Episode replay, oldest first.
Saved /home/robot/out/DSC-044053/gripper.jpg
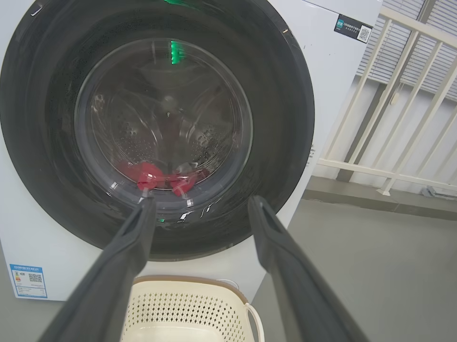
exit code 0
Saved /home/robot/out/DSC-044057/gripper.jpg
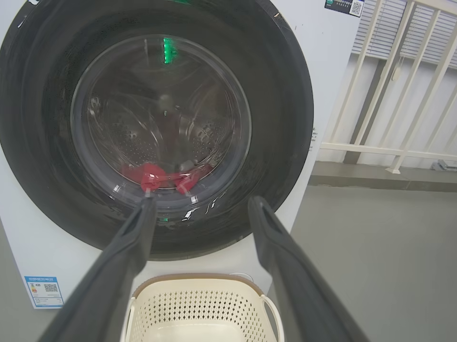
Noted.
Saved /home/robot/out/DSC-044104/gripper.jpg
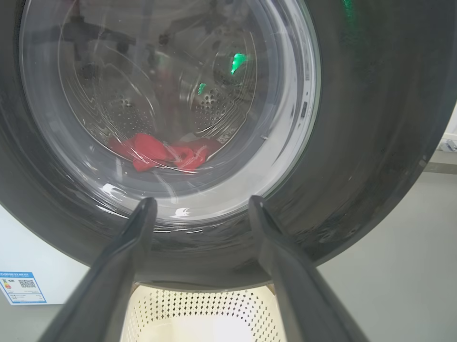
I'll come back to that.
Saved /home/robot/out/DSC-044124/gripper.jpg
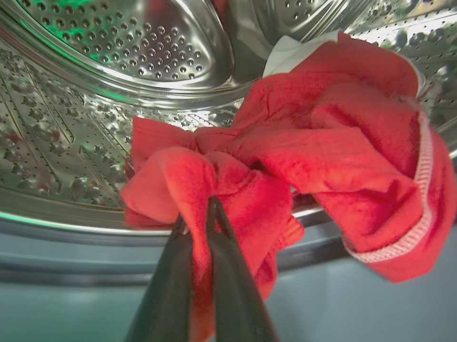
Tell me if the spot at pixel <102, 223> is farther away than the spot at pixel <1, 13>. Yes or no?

No

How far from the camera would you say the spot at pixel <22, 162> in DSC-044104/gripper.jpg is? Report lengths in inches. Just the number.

10.0

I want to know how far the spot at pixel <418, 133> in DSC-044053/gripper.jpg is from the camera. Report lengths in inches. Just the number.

67.8

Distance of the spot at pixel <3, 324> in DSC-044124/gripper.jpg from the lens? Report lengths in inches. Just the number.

3.4

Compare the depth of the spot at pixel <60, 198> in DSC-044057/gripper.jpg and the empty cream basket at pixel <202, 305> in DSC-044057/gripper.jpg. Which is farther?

empty cream basket at pixel <202, 305> in DSC-044057/gripper.jpg

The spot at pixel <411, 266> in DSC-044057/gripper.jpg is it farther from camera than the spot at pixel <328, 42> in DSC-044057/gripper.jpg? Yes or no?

Yes

